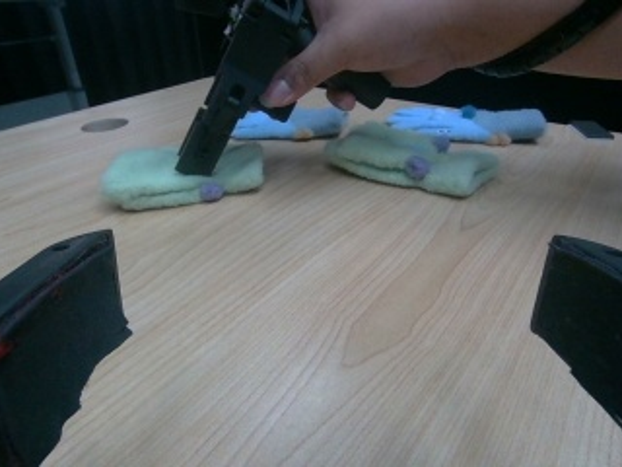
Prompt: To widen the gap between the pale green mitten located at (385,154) and the sock located at (142,181) by nudging only the sock located at (142,181), which side of the sock located at (142,181) do you touch, right or left, in the camera's view?
1: right
2: left
Response: 1: right

Prompt: If this image were shown on a transparent display and viewed from its back, is the pale green mitten to the right or left of the sock located at (142,181)?
1: left
2: right
Response: 1: left

